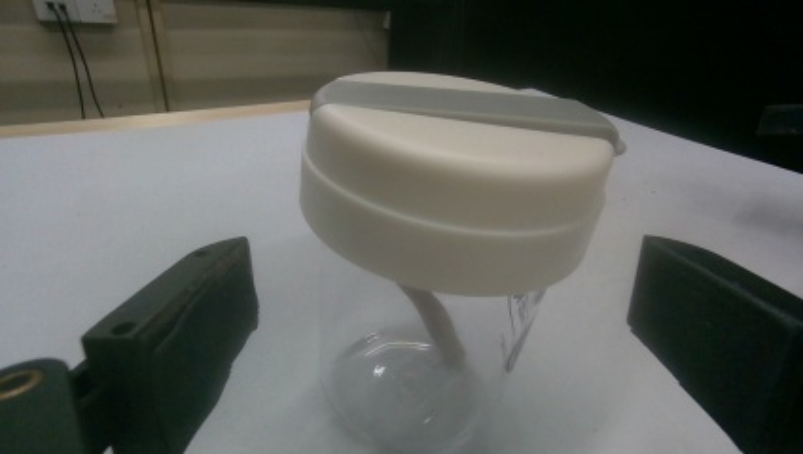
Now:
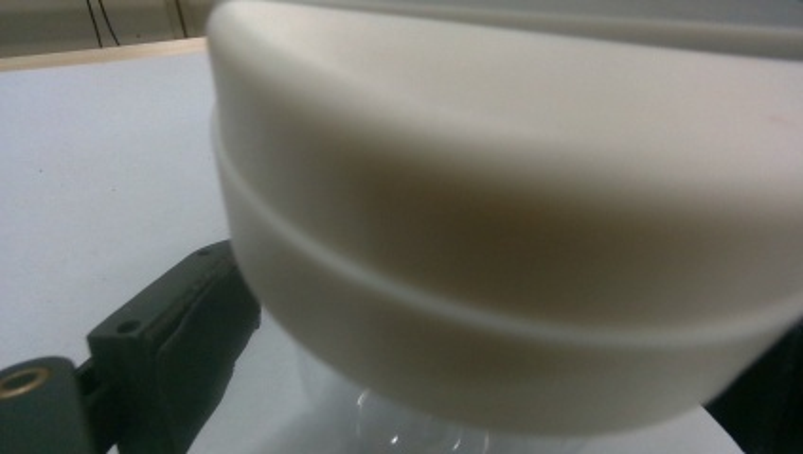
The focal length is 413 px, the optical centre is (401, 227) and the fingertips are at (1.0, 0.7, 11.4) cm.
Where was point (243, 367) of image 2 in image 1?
[241, 367]
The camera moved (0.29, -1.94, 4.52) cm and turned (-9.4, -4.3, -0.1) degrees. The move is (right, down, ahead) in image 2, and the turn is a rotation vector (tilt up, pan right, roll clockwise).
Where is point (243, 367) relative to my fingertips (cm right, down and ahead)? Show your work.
In image 1: (241, 367)
Lens distortion: small
Corrected for the turn = (241, 367) rotated by (9.4, 4.3, 0.1) degrees = (281, 292)
Disparity in y = 292 - 367 = -75 px
Pixels from centre = 292 - 227 = 65 px
Depth = (focal length × move down - pixels from centre × move ahead) / disparity = (413 × (-1.94) - 65 × 4.52) / (-75) = (-801.22 - 293.8) / (-75) = -1095.02 / (-75) = 14.6 cm
Right of the camera = (x - centre x) × depth / focal length = (243 - 401) × 14.6 / 413 = -5.6 cm
Down from the camera = (y - centre y) × depth / focal length = (367 - 227) × 14.6 / 413 = 4.9 cm
Offset = (right, down, depth) - fingertips = (-5.6, 4.9, 14.6) - (1.0, 0.7, 11.4) = (-6.6, 4.2, 3.2) cm
Would closing now pinch that exact spot? no
